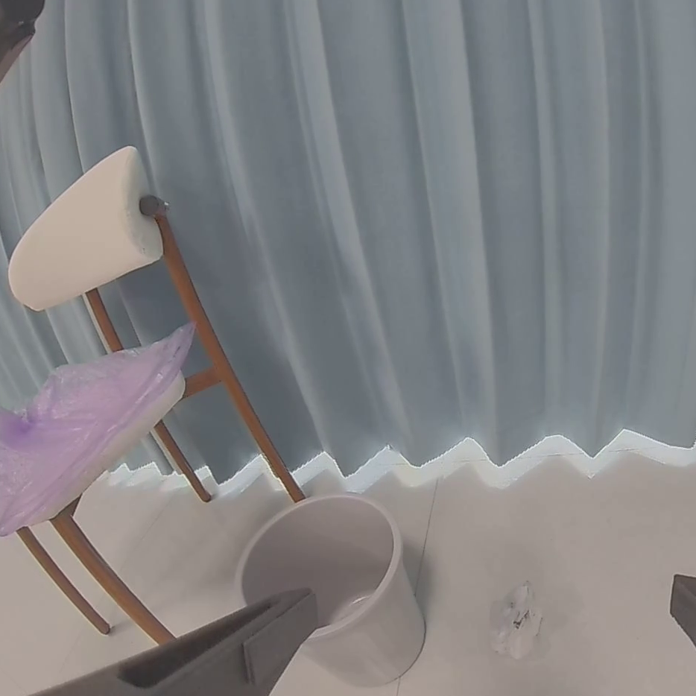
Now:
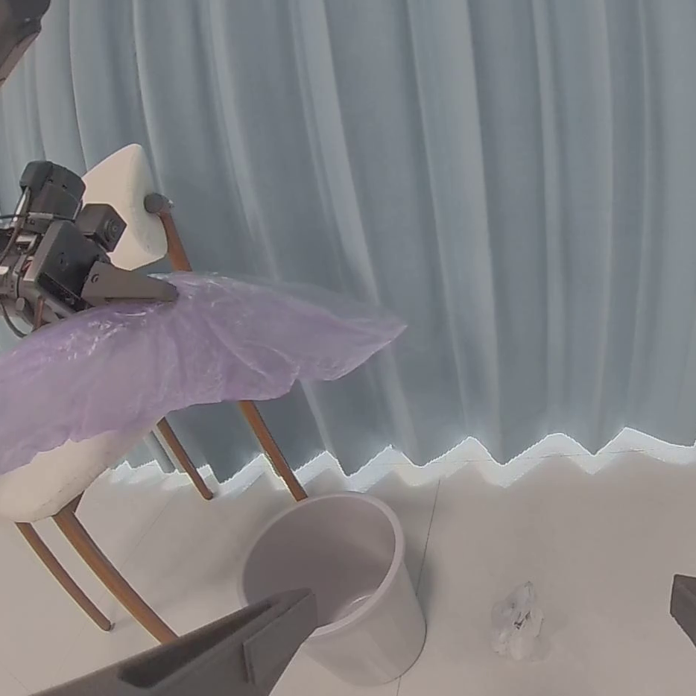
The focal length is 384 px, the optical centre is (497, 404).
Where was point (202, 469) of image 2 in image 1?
[200, 470]
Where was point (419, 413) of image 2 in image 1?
[416, 414]
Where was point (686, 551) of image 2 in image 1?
[685, 550]
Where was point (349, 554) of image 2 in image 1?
[347, 555]
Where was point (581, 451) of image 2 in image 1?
[579, 453]
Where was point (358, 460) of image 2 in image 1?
[355, 461]
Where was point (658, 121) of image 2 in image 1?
[654, 120]
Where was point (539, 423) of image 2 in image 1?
[537, 424]
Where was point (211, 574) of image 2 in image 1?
[209, 576]
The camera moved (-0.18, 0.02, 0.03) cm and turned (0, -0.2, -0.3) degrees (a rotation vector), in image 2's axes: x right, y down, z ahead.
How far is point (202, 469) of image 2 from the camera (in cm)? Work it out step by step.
In image 1: (200, 470)
Lens distortion: too large to triangulate
Depth ~ 84.5 cm
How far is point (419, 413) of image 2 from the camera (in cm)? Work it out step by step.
In image 1: (416, 414)
Lens distortion: small
With the camera's turn undone = (416, 414) rotated by (0, 0.2, 0.3) degrees = (417, 414)
Disparity in x = 417 - 419 = -2 px, too small to triangulate
Depth ~ 87.4 cm
